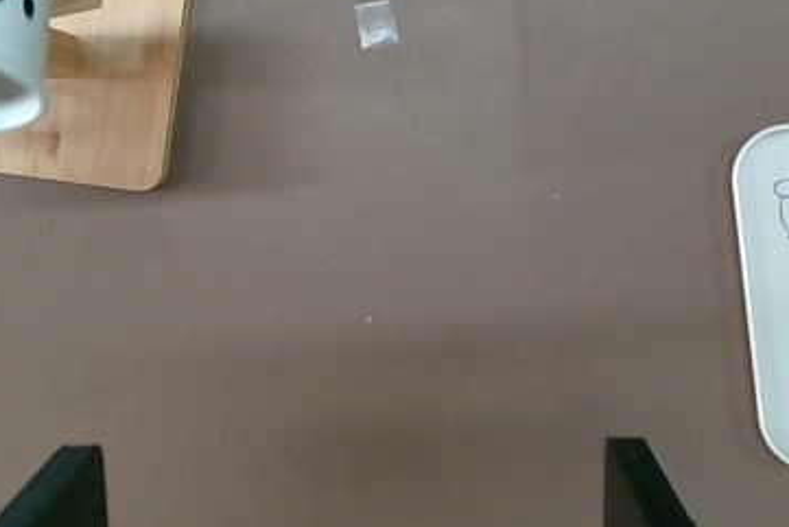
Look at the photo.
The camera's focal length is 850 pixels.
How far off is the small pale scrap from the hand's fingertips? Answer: about 420 millimetres
